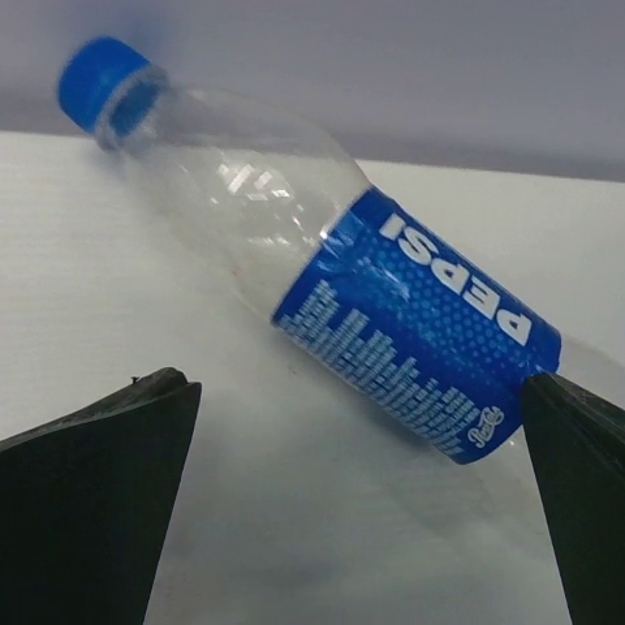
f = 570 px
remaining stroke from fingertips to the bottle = 26 millimeters
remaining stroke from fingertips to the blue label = 18 millimeters
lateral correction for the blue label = right
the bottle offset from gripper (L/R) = 4 millimeters to the left
